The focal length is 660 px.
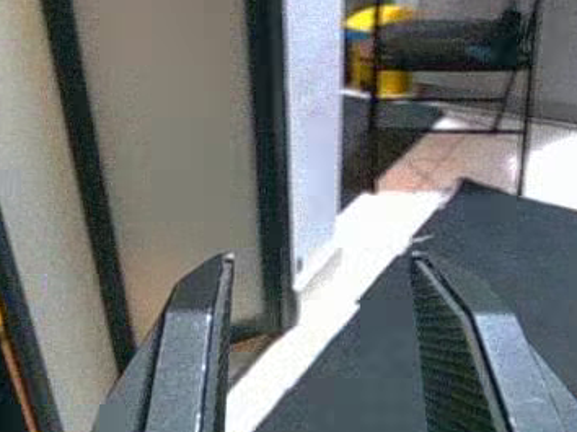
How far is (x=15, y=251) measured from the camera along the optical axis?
822 millimetres

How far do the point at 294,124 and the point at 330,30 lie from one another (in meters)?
0.19

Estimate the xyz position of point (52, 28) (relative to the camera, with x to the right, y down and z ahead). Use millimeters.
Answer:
(-313, -248, 853)

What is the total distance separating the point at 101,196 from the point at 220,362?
957 millimetres

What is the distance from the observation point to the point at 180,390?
0.08m

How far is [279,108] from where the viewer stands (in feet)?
3.52

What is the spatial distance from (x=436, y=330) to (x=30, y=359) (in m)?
0.80

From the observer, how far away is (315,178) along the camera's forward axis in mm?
1247

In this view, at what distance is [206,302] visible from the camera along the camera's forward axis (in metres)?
0.09

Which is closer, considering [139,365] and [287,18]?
[139,365]

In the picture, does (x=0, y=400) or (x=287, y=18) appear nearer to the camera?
(x=0, y=400)

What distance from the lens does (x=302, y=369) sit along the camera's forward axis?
1212 mm

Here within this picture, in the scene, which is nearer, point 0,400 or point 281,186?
point 0,400

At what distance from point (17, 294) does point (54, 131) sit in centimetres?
24.2

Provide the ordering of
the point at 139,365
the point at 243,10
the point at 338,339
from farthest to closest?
the point at 338,339, the point at 243,10, the point at 139,365

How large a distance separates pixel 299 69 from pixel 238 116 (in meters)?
0.14

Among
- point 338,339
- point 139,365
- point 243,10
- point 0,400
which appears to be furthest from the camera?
point 338,339

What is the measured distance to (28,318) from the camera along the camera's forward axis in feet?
2.58

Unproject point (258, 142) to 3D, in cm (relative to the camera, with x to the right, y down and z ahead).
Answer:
(-5.1, -12.2, 109.5)

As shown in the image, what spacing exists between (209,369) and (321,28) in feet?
3.65

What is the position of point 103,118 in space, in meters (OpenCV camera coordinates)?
(-0.272, -0.144, 0.956)

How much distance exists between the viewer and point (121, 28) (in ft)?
2.99

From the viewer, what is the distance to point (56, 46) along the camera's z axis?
33.94 inches
